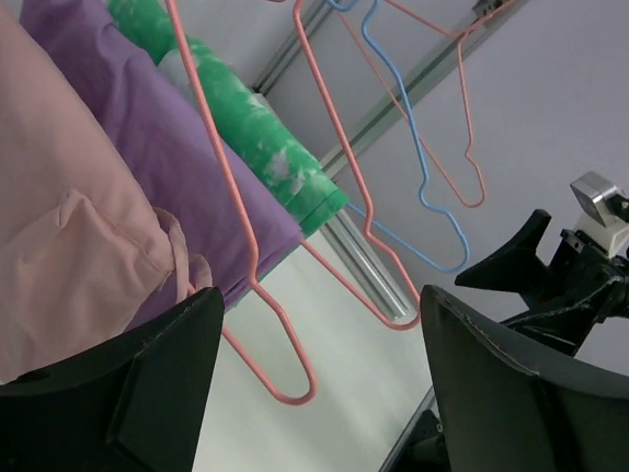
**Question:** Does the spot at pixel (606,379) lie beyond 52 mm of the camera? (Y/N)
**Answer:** Y

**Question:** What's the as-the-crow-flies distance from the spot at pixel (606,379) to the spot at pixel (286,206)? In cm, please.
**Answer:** 33.9 cm

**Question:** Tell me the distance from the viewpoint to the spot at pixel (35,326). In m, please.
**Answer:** 0.246 m

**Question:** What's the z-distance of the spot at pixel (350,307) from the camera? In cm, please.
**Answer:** 77.9 cm

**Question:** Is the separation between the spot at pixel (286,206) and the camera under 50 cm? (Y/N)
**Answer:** Y

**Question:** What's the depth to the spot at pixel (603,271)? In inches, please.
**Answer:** 14.6 in

